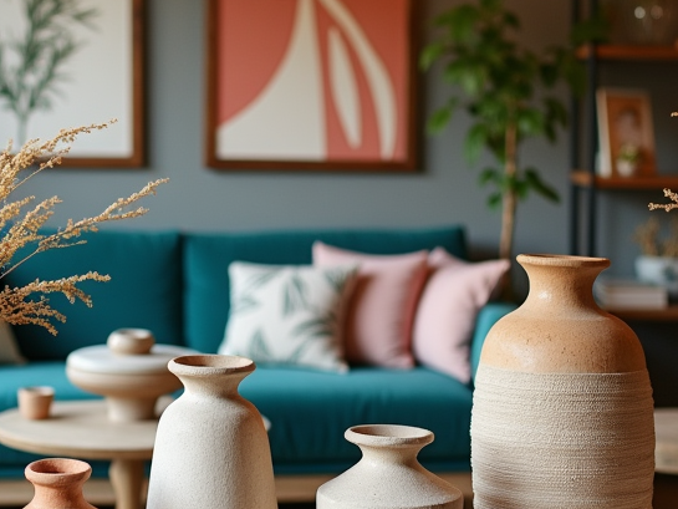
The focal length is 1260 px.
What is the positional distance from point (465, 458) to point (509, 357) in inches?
97.0

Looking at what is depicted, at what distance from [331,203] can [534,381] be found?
3.50 m

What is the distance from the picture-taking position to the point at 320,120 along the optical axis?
4927 mm

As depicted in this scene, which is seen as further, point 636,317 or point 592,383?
point 636,317

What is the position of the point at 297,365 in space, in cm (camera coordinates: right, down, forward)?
(-14, 37, 421)

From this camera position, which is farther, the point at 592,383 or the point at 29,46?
the point at 29,46

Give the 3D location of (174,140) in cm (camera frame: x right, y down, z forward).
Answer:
(-64, -44, 489)

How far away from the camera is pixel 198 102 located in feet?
16.0

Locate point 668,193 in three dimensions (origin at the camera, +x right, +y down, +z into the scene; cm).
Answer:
(47, -9, 184)

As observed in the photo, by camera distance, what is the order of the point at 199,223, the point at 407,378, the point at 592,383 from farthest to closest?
the point at 199,223 → the point at 407,378 → the point at 592,383

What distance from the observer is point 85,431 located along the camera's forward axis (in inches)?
127

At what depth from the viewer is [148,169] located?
489cm

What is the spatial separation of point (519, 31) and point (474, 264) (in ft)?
3.50

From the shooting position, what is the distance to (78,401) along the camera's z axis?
147 inches

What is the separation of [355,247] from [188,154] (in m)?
0.76

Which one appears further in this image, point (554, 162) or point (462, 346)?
point (554, 162)

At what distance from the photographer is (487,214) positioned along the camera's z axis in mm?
5057

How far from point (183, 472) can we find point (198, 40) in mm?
3597

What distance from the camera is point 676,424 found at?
371 cm

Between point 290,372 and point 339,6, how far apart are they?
1552 millimetres

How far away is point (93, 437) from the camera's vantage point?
3146 millimetres

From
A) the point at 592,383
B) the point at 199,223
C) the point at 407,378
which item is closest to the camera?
the point at 592,383

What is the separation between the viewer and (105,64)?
4.80 metres
